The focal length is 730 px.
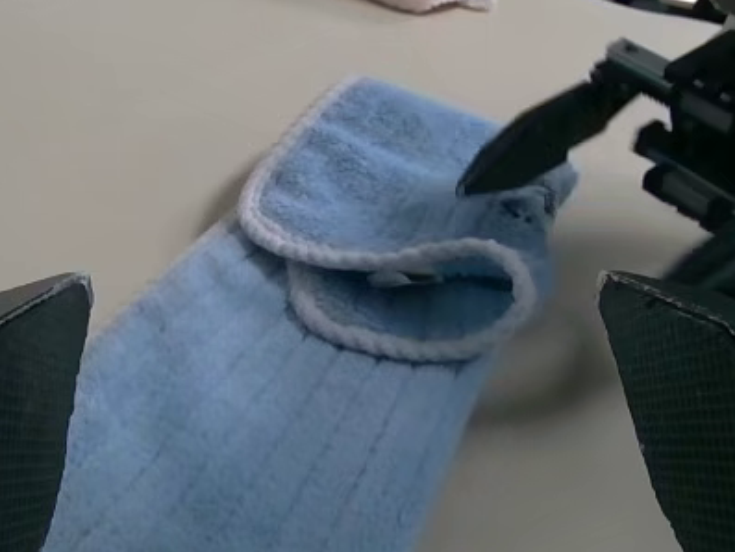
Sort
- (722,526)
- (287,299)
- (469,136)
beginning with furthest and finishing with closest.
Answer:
(469,136) → (287,299) → (722,526)

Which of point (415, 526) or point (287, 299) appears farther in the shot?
point (287, 299)

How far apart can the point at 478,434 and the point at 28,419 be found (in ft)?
0.55

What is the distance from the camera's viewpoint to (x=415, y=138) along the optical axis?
33.8 cm

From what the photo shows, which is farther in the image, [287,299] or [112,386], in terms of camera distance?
[287,299]

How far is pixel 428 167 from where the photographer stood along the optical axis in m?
0.33

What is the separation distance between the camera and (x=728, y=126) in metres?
0.25

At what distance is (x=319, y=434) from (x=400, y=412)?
0.03 m

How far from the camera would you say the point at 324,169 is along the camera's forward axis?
1.011 ft

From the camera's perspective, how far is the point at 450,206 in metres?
0.30

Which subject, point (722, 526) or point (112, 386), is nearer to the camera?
point (722, 526)

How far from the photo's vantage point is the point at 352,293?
0.25 meters

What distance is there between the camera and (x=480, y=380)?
0.23 metres

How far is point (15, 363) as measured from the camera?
0.07 metres

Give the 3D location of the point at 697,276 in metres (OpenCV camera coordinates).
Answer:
(0.096, 0.000, 0.227)

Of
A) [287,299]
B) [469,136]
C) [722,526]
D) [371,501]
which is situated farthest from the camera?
[469,136]

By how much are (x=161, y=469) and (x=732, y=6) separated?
0.764 ft

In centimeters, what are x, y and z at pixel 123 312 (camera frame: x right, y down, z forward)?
(-7.7, 1.1, 22.2)

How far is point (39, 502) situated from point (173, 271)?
0.17 m

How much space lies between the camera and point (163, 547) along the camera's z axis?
6.37 inches

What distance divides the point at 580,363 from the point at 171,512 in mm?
151

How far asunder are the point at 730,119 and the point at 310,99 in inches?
9.15

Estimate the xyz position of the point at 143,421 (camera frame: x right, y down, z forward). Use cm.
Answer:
(-5.9, 3.8, 18.9)
